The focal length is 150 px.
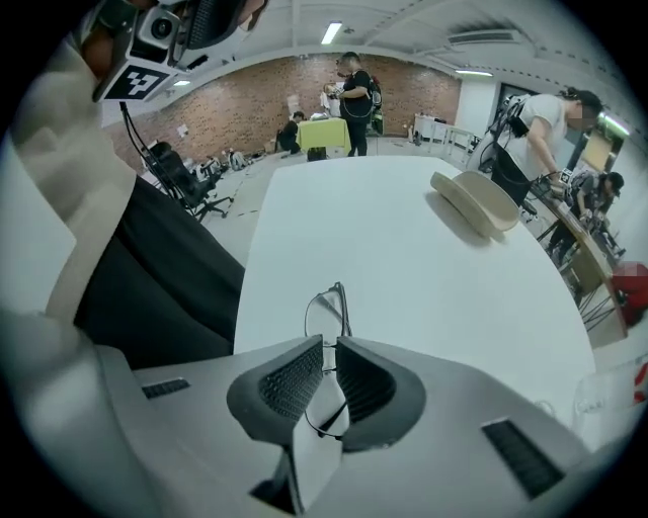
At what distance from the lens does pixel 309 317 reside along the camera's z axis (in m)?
0.162

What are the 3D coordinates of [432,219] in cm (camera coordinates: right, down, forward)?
(19.1, -8.0, 24.0)

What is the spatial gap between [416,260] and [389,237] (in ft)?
0.177

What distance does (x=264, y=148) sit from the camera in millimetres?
3558

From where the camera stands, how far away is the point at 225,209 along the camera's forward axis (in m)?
1.957

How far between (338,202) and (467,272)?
24.6cm

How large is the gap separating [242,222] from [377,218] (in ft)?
6.231

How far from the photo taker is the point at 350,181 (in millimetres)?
338

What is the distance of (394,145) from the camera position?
3.162m

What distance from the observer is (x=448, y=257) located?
19.0 cm

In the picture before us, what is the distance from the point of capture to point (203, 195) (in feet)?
4.918

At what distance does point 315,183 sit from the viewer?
346 millimetres

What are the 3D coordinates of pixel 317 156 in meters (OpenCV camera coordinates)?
(-0.174, -1.908, 2.403)

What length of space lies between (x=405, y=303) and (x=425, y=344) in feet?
0.164

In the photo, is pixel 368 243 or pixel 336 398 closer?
pixel 336 398

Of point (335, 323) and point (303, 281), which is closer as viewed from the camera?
point (335, 323)

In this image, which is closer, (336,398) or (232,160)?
(336,398)
